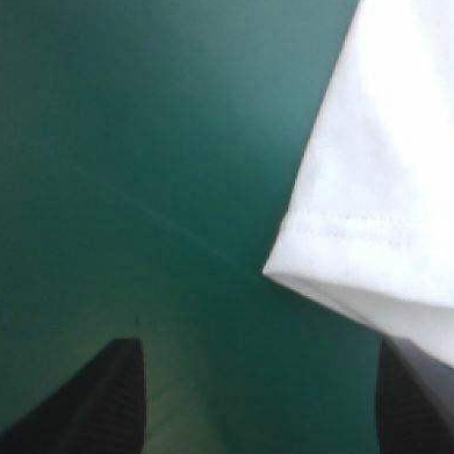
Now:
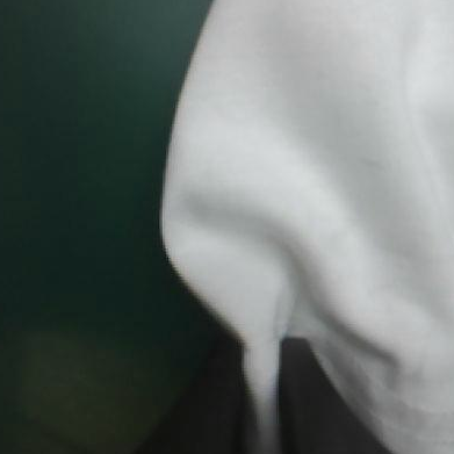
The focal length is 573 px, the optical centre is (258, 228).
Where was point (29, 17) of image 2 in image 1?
out of view
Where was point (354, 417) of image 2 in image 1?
on the gripper
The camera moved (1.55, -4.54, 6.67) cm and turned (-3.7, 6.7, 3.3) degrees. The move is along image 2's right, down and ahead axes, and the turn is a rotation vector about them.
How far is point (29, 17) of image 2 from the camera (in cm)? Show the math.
Match in image 1: out of view, so can't triangulate
Estimated depth ≈ 10.9 cm
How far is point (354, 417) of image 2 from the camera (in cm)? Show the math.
Match in image 1: it moves with the camera, so can't triangulate
Estimated depth ≈ 8.6 cm
